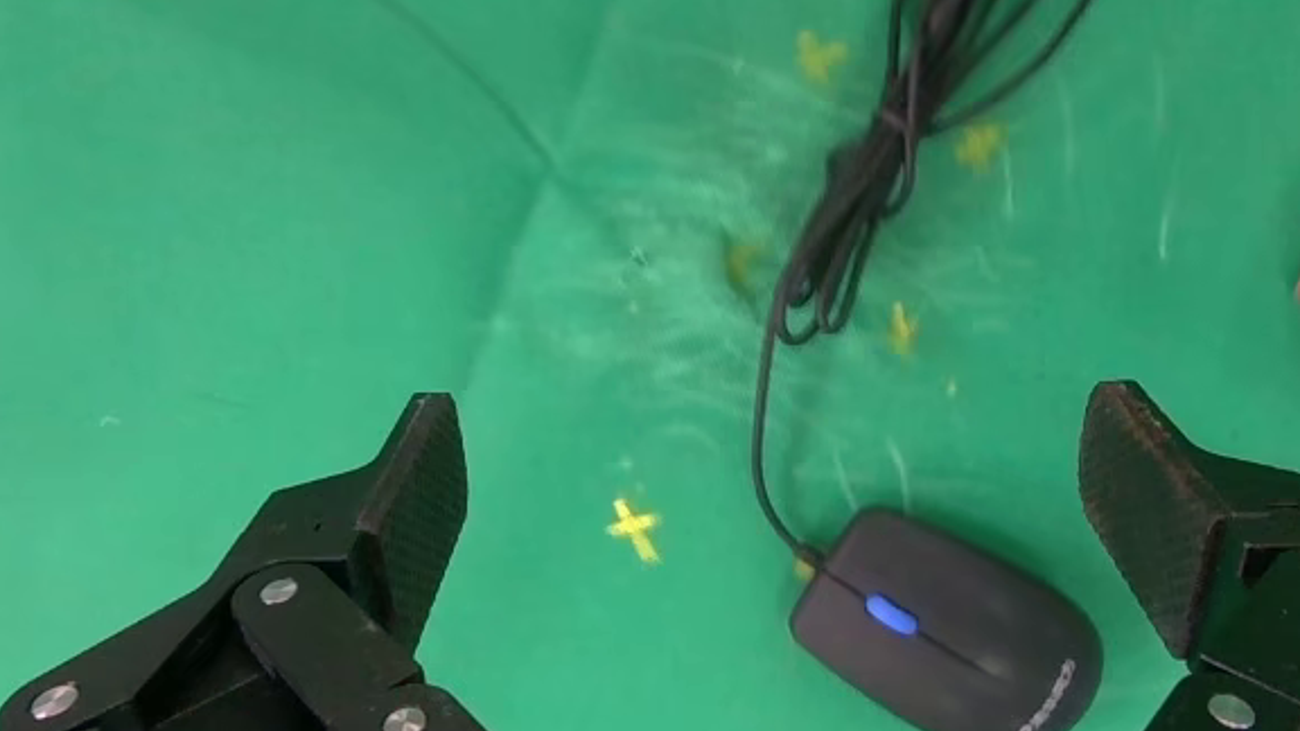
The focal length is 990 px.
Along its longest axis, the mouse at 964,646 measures 9.9 cm.
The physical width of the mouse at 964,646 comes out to 5.8 cm.
